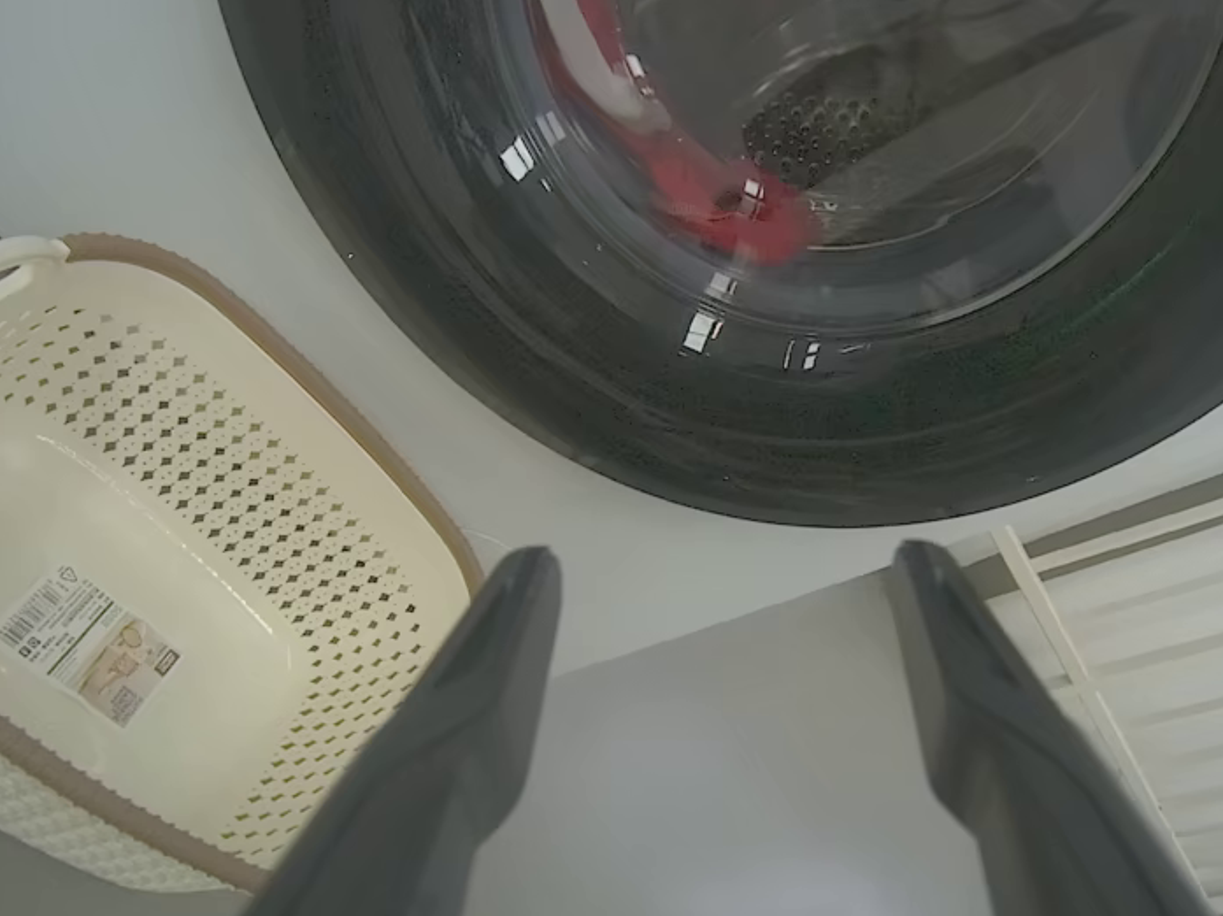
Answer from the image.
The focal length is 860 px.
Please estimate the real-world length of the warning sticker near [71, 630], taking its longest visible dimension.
Around 3.2 inches
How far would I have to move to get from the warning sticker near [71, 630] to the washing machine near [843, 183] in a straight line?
Around 18.1 inches
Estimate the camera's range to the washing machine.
Around 17.9 inches
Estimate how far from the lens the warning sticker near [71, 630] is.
Around 17.0 inches
